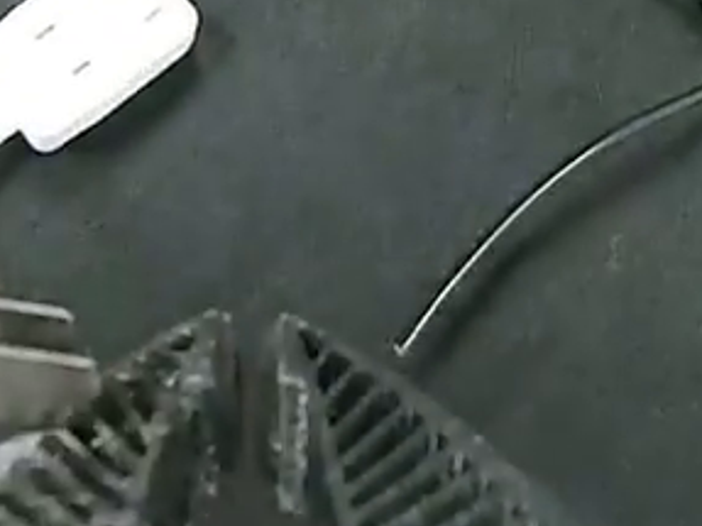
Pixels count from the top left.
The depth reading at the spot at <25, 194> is 27.2 centimeters.
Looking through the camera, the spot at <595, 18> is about 29.7 centimeters away.
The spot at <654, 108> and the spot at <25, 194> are 16.4 centimeters apart.
